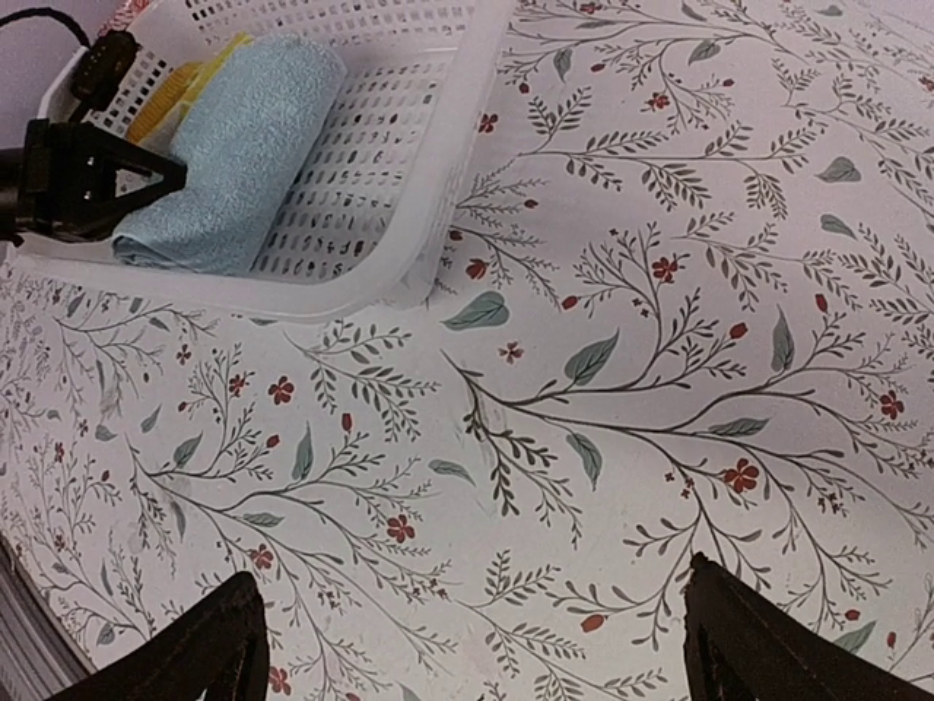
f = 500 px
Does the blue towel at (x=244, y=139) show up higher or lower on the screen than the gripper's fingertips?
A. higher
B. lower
A
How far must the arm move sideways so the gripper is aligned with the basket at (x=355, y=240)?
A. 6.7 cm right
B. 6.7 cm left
B
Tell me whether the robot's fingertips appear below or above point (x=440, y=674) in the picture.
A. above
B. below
A
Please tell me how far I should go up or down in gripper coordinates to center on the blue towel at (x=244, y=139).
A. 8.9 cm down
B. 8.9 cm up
B
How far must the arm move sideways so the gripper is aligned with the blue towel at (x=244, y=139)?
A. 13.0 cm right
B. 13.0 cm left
B
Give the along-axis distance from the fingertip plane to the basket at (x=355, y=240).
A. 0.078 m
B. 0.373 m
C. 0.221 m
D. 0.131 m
C
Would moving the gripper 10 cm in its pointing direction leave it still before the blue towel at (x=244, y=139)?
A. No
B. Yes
B
